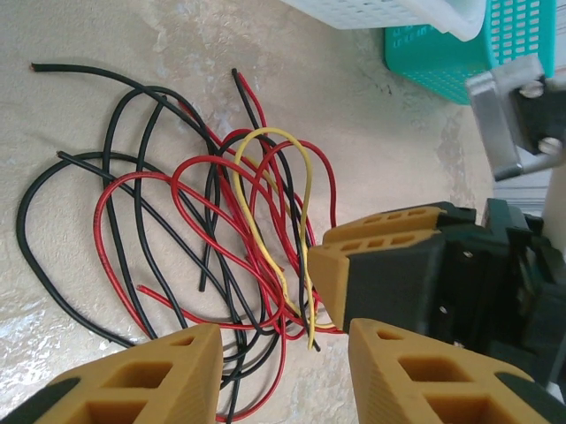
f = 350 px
[request] The teal basket at <437, 61>, left of the hand or right of it?
A. right
B. left
[reply] A
[request] The white basket at <456, 17>, left of the hand or right of it?
A. right
B. left
[reply] A
[request] What's the approach distance from the fingertips to the white basket at <456, 17>?
A. 174 millimeters
B. 632 millimeters
C. 331 millimeters
[reply] A
[request] How far must I push the gripper forward so the fingertips line up with the teal basket at <437, 61>?
A. 125 millimeters
B. 262 millimeters
C. 181 millimeters
[reply] B
